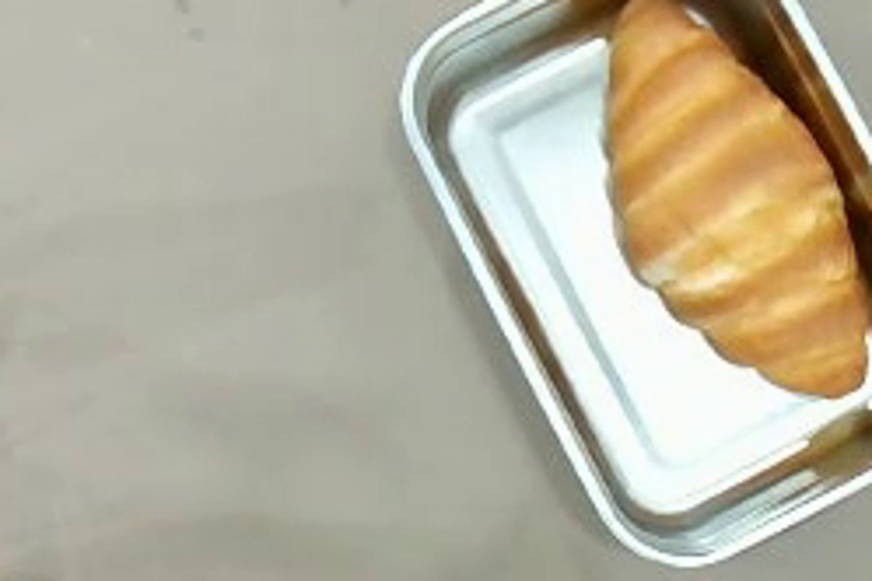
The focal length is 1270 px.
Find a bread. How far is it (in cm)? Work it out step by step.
Location: (723, 190)
Endpoints: (681, 10), (771, 381)
Apparent size = sqrt((771 - 681)^2 + (381 - 10)^2) = 382 px
Real size: about 12.5 cm
Distance = focal length * real size / apparent size = 1270 * 12.5 / 382 = 41.6 cm
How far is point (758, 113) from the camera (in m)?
0.394
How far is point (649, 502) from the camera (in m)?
0.423
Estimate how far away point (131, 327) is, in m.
0.433
